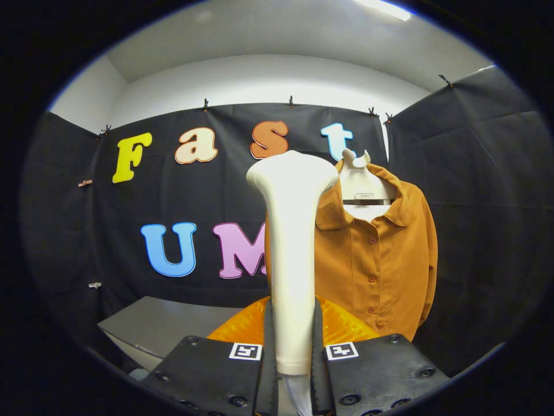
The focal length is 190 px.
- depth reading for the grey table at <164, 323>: 377 millimetres
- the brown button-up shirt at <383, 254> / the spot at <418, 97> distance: 2090 millimetres
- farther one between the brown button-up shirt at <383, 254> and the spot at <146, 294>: The spot at <146, 294>
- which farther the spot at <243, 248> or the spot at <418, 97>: The spot at <418, 97>
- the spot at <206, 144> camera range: 909 millimetres
